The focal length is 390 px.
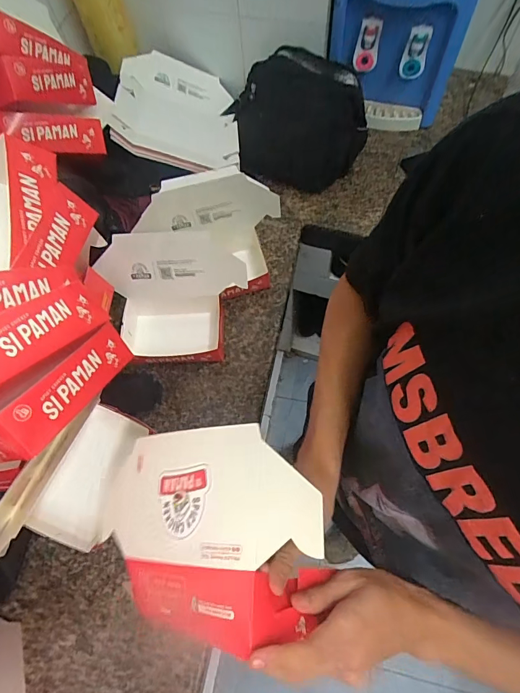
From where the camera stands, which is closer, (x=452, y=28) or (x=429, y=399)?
(x=429, y=399)

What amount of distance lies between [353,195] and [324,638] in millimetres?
816

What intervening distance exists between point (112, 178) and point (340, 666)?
2.974ft

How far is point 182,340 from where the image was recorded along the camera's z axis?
0.84 m

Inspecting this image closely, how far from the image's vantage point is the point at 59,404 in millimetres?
441

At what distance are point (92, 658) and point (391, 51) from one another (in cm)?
121.1

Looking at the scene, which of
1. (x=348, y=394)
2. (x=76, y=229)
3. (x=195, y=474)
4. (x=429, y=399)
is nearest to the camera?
(x=429, y=399)

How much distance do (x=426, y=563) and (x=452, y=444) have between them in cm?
16.4

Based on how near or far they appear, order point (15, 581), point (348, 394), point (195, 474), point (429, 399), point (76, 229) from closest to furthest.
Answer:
point (429, 399) < point (195, 474) < point (348, 394) < point (76, 229) < point (15, 581)

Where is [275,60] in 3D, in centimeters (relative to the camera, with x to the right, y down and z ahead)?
(3.3, -60.3, 82.8)

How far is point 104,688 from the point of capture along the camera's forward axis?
0.56 m

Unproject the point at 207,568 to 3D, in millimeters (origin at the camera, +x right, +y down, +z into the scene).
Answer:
(-46, 193, 340)

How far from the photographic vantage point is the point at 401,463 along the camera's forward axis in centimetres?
30.6

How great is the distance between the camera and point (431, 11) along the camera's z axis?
0.70 metres

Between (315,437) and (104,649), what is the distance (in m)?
0.48

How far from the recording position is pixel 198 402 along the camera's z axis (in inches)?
28.14

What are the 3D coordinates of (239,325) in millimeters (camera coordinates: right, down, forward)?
(-41, -41, 773)

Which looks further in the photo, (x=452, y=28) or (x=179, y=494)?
(x=452, y=28)

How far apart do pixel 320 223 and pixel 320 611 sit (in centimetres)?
72.3

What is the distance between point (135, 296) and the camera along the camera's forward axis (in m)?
0.76

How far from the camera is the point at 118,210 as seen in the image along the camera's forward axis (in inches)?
33.08

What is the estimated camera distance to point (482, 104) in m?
0.99

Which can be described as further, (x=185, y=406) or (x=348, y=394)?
(x=185, y=406)
